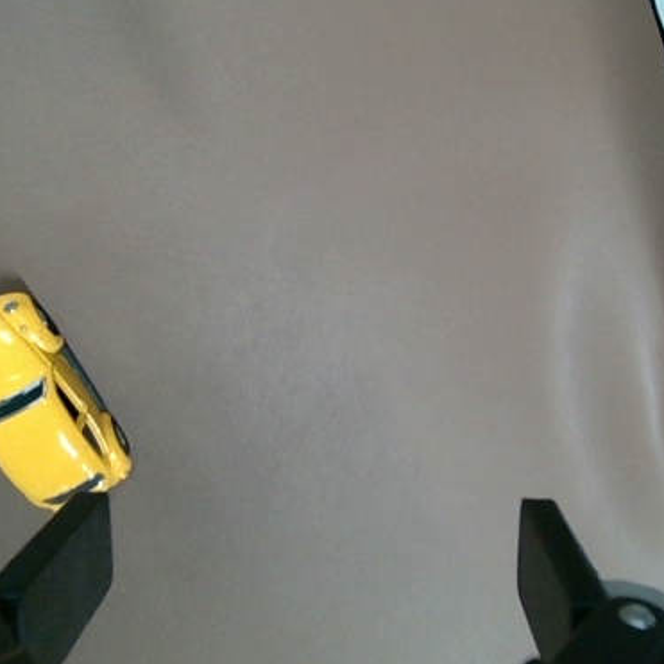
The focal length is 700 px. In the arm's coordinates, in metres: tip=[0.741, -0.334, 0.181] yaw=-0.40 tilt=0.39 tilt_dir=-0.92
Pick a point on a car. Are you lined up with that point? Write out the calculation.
Car: at (27, 396)
Where the gripper would land: (210, 308)
Gap right in the picture ≈ -0.080 m
Gap up in the picture ≈ -0.019 m
Picture right, in the arm's axes = (cos(yaw), sin(yaw)) = (cos(-0.40), sin(-0.40)) = (0.921, -0.389)
Picture up, in the arm's axes = (-sin(yaw), cos(yaw)) = (0.389, 0.921)
Move = gap right × picture right + gap up × picture up = -0.080 × (0.921, -0.389) + (-0.019) × (0.389, 0.921) = (-0.081, 0.014) m
Goal = tip + move = (0.741, -0.334) + (-0.081, 0.014) = (0.660, -0.320) m
Length of the move = √((-0.081)² + 0.014²) = 0.082 m
Lined up (within 0.02 m)? 0.082 ≥ 0.02, so no
